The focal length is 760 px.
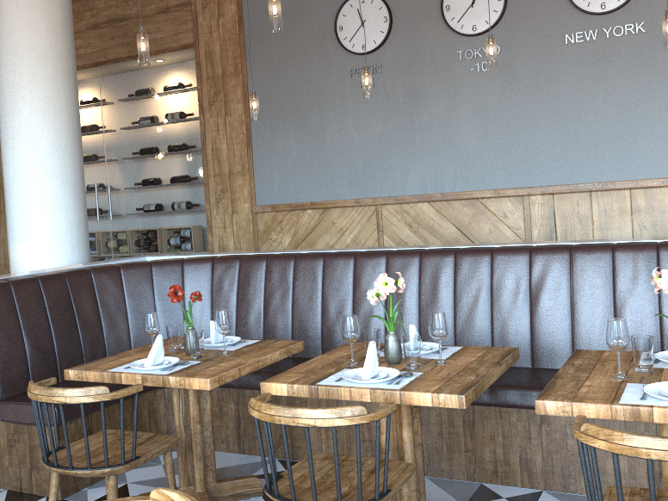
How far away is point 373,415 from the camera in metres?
2.50

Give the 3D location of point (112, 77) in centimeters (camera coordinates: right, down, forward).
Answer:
(-247, -193, 831)

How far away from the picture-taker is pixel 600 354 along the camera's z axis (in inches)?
129

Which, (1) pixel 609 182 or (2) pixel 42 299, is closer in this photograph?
(2) pixel 42 299

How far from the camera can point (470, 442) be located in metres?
3.97

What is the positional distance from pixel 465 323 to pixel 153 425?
198 centimetres

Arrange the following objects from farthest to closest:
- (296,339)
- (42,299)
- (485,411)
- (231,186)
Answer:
(231,186), (296,339), (42,299), (485,411)

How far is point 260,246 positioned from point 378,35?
2342 millimetres

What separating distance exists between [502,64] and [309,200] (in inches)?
85.3

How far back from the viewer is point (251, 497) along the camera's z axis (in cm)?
391

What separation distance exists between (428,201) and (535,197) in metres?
0.93

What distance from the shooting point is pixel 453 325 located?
174 inches

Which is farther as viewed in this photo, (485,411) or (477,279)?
(477,279)

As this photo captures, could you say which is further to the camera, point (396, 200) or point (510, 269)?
point (396, 200)

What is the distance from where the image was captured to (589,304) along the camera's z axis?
4098 mm

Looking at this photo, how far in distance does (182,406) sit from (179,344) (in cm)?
32

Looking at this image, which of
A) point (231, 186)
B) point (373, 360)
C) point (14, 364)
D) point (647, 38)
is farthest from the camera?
point (231, 186)

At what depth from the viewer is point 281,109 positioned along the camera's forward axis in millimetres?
7368

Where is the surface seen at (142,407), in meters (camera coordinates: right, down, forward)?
(-1.16, 0.95, 4.61)

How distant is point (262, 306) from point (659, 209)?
321cm

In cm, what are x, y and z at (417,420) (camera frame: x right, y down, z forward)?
(35, 73, 333)

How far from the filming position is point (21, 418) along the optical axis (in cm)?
409

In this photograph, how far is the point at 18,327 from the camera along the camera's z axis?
4342mm
